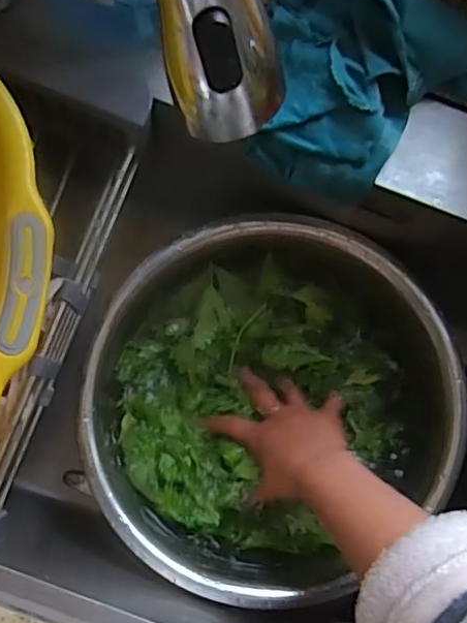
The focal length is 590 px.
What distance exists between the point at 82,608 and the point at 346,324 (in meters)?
0.358

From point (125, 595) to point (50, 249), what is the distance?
0.354 meters

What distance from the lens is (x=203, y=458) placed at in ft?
1.819

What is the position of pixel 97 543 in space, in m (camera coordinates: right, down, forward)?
(-0.134, 0.228, 0.548)

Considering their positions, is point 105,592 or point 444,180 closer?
point 444,180

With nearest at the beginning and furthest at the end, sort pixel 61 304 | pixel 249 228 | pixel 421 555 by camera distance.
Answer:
pixel 421 555, pixel 61 304, pixel 249 228

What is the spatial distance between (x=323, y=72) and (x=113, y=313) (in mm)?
238

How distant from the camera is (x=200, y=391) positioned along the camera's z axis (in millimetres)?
570

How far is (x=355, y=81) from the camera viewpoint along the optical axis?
1.439 ft

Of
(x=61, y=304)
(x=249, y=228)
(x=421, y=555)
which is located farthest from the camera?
(x=249, y=228)

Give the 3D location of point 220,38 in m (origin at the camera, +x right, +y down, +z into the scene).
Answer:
(-0.006, -0.099, 0.242)

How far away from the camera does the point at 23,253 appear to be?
1.194ft

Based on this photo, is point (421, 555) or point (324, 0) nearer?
point (421, 555)

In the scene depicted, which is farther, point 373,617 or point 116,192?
point 116,192

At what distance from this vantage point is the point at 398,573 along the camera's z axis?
1.007ft

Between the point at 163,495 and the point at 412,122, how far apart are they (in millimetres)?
366

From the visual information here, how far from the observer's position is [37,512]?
1.768ft

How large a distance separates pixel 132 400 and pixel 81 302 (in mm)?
125

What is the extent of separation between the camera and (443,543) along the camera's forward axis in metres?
0.306

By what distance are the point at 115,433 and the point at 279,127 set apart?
0.292m

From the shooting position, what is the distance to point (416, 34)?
437 millimetres

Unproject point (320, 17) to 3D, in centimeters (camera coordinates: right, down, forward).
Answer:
(5.6, -19.2, 44.1)

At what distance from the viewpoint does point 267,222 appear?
0.534 m
